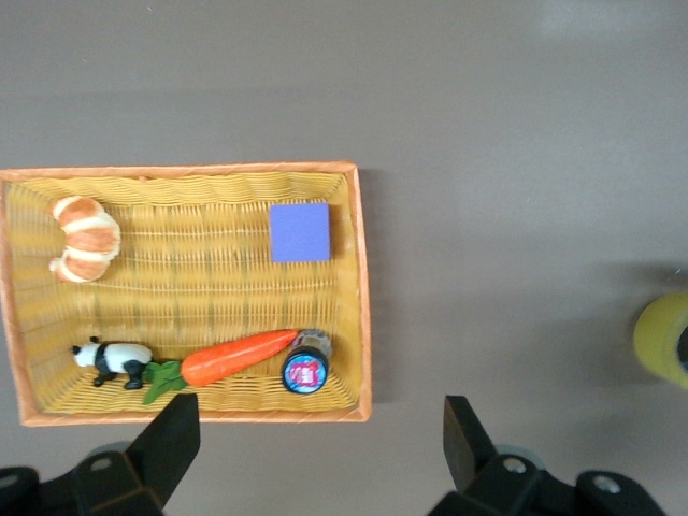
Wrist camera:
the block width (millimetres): 62
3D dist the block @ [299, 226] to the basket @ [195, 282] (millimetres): 163
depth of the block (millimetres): 436
